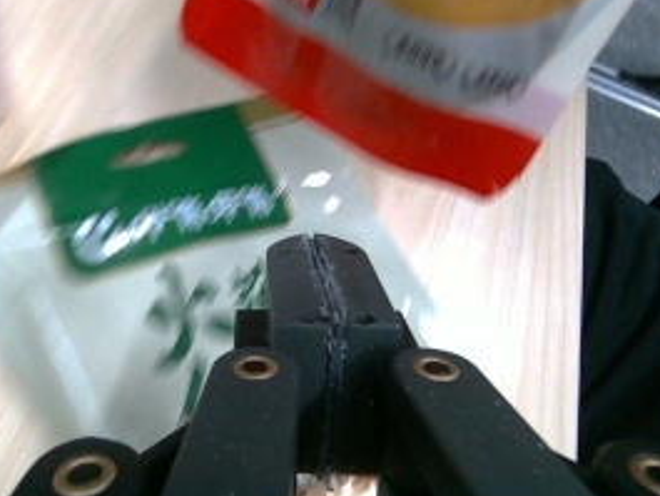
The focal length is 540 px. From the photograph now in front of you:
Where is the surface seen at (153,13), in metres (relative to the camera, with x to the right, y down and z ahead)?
(-0.068, -0.091, 0.202)

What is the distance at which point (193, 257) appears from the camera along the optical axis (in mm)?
153

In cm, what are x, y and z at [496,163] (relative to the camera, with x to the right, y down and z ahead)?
(3.9, -2.0, 13.2)

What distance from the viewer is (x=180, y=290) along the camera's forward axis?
0.147 metres

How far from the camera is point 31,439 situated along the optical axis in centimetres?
12.8

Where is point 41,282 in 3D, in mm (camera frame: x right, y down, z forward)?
(-76, 9, 134)

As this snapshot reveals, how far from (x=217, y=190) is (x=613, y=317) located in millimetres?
214

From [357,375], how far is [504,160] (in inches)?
3.02

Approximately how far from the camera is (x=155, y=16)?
201 millimetres

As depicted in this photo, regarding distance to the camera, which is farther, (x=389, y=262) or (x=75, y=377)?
(x=389, y=262)

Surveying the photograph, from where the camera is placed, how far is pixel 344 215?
0.181 m

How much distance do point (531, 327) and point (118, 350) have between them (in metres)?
0.130

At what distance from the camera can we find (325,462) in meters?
0.078

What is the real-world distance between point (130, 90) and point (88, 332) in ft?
0.306

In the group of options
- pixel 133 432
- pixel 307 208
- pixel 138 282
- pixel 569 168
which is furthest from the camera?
pixel 569 168

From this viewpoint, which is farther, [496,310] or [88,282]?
[496,310]

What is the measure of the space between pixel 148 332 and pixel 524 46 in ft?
0.365

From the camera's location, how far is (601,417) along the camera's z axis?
26.7cm

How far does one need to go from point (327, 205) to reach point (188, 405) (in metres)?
0.079

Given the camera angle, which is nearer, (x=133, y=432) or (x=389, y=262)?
(x=133, y=432)

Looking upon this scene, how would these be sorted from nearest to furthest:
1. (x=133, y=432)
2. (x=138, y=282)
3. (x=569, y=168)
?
(x=133, y=432), (x=138, y=282), (x=569, y=168)

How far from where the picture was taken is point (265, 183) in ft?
0.568

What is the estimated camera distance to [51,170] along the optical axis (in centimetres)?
15.4
